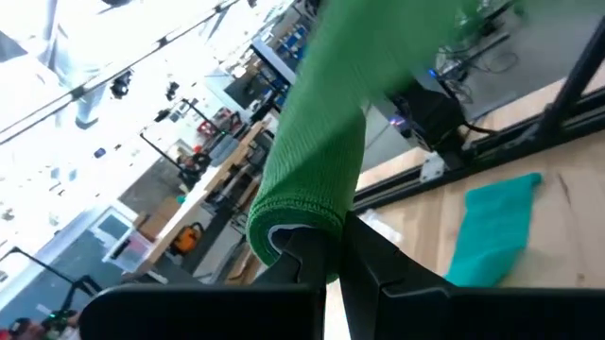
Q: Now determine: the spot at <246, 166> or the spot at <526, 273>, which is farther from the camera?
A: The spot at <246, 166>
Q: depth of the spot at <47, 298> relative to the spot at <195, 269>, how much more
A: About 0.8m
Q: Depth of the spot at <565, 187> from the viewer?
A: About 0.4m
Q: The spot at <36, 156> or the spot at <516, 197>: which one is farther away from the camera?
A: The spot at <36, 156>
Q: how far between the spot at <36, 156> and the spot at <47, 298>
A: About 1.7m
